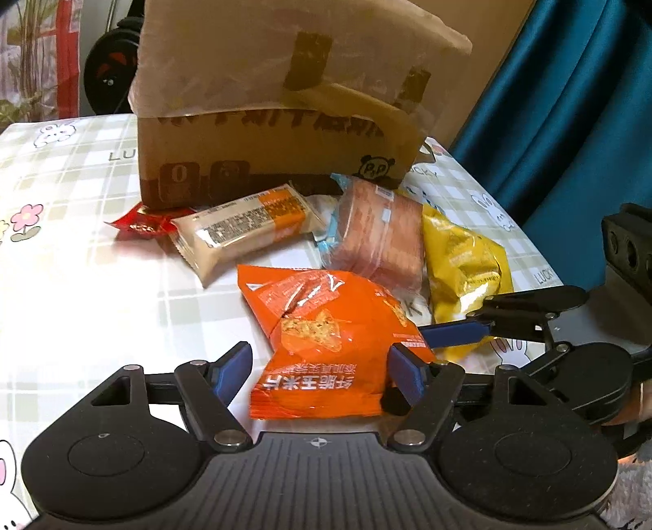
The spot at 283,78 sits 20.1 cm from the camera.
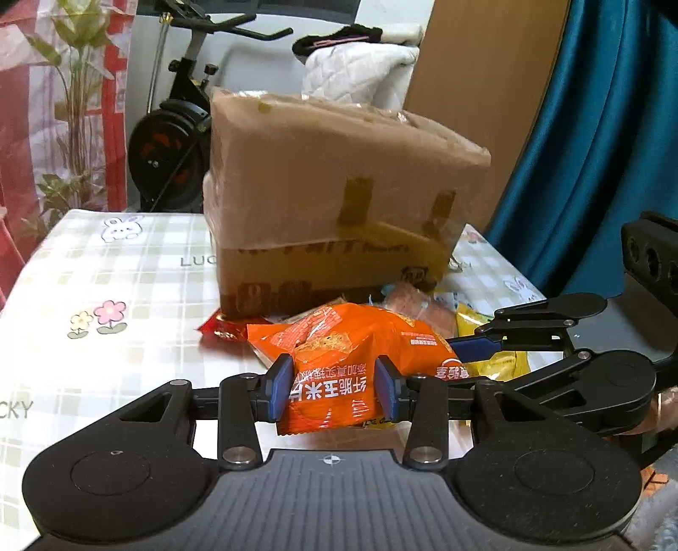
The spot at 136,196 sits 128.8 cm from the camera.
